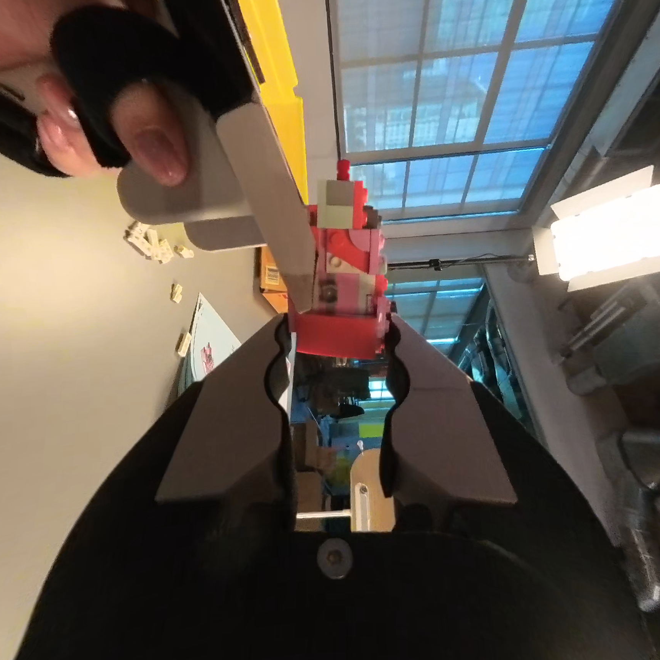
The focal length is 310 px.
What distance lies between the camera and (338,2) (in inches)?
89.40

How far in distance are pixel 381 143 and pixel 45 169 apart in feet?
11.293

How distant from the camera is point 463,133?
9.769 ft

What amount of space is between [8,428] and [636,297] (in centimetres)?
315.7

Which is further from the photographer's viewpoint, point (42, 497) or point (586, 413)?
point (586, 413)

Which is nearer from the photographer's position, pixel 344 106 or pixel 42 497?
pixel 42 497

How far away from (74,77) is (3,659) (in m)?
0.242

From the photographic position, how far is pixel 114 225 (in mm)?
231

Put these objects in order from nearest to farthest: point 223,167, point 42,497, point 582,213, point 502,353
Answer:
point 223,167
point 42,497
point 582,213
point 502,353

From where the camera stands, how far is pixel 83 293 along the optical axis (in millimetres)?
200

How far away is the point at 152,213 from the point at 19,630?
209 mm

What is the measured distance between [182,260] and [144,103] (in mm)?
233

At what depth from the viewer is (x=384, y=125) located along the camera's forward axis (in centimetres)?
292.2

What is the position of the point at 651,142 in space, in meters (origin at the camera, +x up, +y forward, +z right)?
(1.282, 2.116, 2.216)

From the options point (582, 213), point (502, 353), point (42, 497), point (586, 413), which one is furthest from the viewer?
point (502, 353)

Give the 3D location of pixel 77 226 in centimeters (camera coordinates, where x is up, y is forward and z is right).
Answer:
(6.3, 20.0, -15.6)

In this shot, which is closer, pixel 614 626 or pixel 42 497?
pixel 614 626

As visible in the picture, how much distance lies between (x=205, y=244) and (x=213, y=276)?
0.781 ft

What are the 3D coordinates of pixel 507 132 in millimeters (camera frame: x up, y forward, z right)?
(1861, 2960, 1687)

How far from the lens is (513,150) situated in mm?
3078

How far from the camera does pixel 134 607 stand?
4.4 cm

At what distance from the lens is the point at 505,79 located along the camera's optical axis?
2.618 meters

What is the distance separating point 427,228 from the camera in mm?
3788
